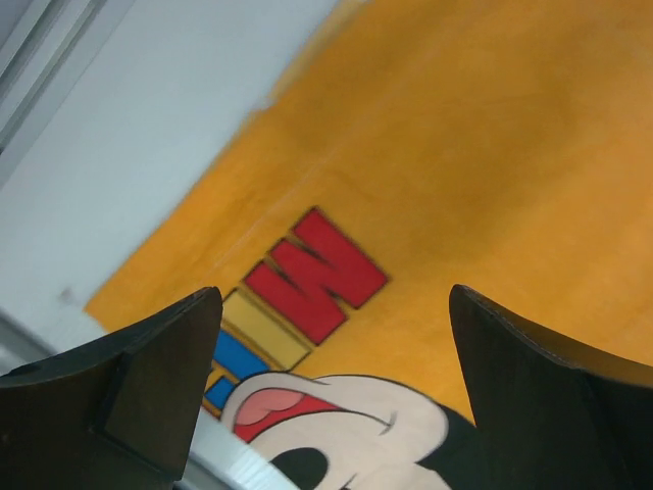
<question>how about the spot at (386, 350), is it farther than 45 centimeters from the camera
[A] No
[B] Yes</question>
<answer>[A] No</answer>
<question>how about the spot at (506, 372), is it farther than 6 centimeters from the camera
[A] Yes
[B] No</question>
<answer>[A] Yes</answer>
<question>how about the spot at (357, 47), is it farther than 10 centimeters from the camera
[A] No
[B] Yes</question>
<answer>[B] Yes</answer>
<question>how about the spot at (205, 33), is it farther than 10 centimeters from the camera
[A] No
[B] Yes</question>
<answer>[B] Yes</answer>
<question>how about the spot at (215, 309), is it farther than 24 centimeters from the camera
[A] Yes
[B] No</question>
<answer>[B] No</answer>
<question>how about the spot at (34, 134), is it farther than 66 centimeters from the camera
[A] No
[B] Yes</question>
<answer>[A] No</answer>
<question>I want to know how far the spot at (553, 358) is from the camera.
[A] 4.5 centimeters
[B] 2.5 centimeters
[C] 14.2 centimeters
[D] 8.0 centimeters</question>
<answer>[D] 8.0 centimeters</answer>
<question>How long would a straight line from the spot at (553, 358) to the spot at (357, 47) be?
[A] 12.8 centimeters
[B] 21.9 centimeters
[C] 37.6 centimeters
[D] 64.6 centimeters</question>
<answer>[B] 21.9 centimeters</answer>
